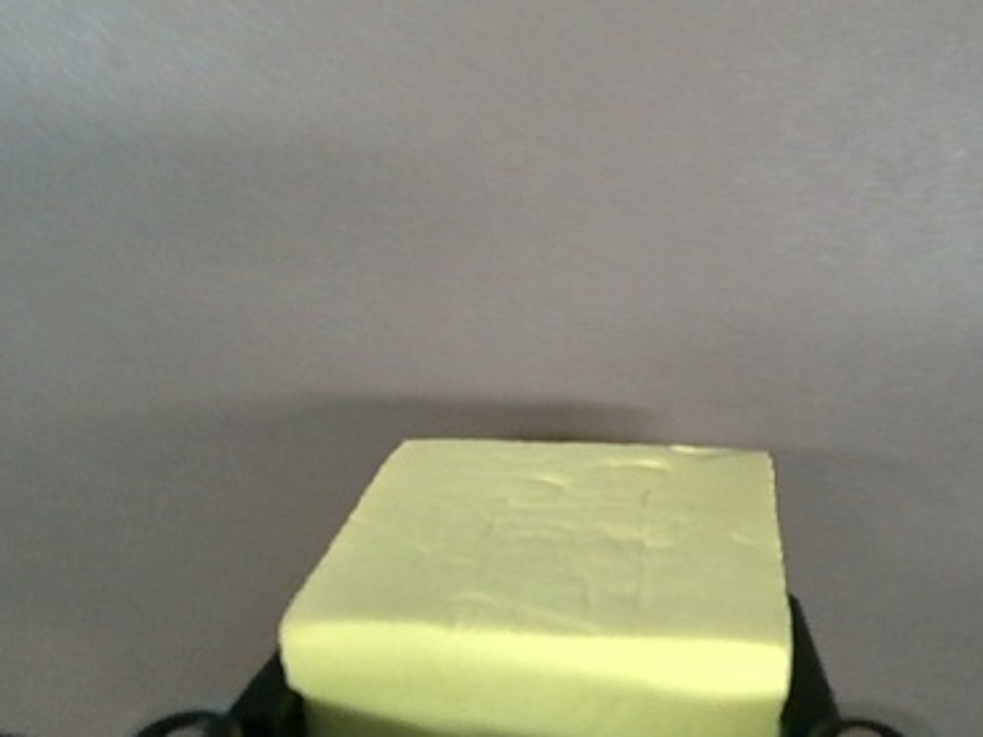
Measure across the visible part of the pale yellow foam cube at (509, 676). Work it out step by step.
Physical size ≈ 6.0 cm
Endpoints: (289, 676), (789, 676)
Apparent size = 789 - 289 = 500 px
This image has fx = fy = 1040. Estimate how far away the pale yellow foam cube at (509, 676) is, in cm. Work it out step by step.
Distance = focal length * physical size / apparent size = 1040 * 6.0 / 500 = 12.5 cm
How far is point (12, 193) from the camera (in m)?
0.205
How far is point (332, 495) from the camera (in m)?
0.213
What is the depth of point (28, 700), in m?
0.214
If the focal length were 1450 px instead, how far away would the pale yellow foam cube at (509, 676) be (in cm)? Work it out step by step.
Distance = focal length * physical size / apparent size = 1450 * 6.0 / 500 = 17.4 cm
